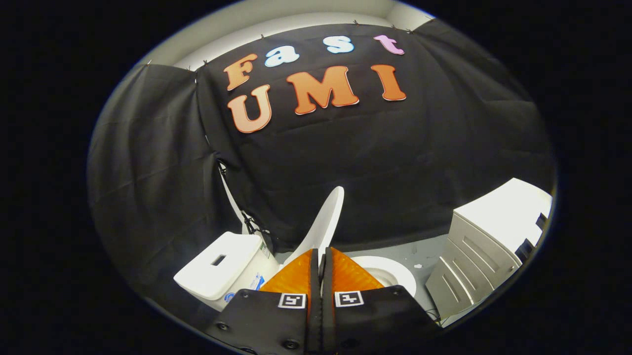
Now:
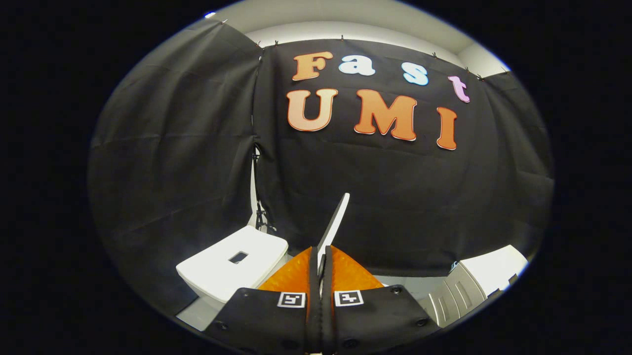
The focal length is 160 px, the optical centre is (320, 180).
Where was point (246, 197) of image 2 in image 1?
[229, 211]
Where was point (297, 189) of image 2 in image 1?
[270, 186]
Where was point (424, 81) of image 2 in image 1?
[350, 47]
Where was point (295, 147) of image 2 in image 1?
[252, 149]
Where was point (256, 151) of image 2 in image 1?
[221, 165]
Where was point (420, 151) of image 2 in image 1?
[369, 111]
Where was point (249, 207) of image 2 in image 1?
[237, 219]
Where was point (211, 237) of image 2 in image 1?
hidden
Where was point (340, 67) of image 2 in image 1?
[266, 63]
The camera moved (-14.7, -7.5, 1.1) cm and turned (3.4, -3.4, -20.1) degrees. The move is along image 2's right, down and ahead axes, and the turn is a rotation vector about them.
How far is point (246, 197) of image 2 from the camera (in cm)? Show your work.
In image 1: (229, 211)
Lens distortion: too large to triangulate
Depth ≈ 118.6 cm
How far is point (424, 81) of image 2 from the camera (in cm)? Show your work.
In image 1: (350, 47)
Lens distortion: too large to triangulate
Depth ≈ 66.1 cm
